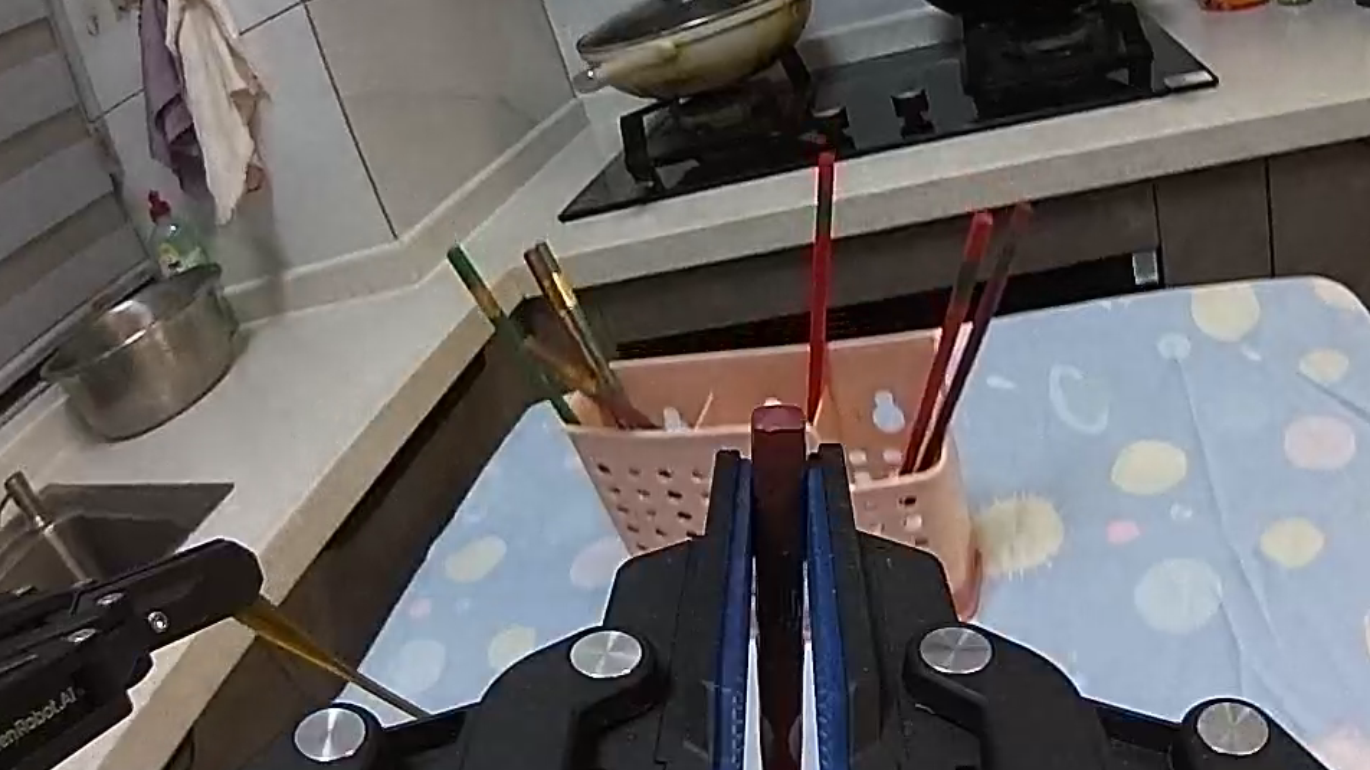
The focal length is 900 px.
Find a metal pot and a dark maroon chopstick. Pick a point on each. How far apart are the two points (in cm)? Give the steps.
Metal pot: pixel (685, 42), depth ≈ 101.2 cm
Dark maroon chopstick: pixel (996, 282), depth ≈ 38.5 cm
Difference in the image plane ≈ 33.3 cm
Depth difference = 101.2 − 38.5 = 62.7 cm
Total distance = √(difference in the image plane² + depth difference²) = √(33.3² + 62.7²) = 71.0 cm
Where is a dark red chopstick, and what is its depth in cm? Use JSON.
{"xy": [924, 412], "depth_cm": 39.3}
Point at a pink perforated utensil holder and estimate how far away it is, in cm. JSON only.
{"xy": [652, 477], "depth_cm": 42.2}
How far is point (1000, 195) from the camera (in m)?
0.821
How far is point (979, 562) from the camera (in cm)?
46.2
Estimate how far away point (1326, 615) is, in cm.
34.6
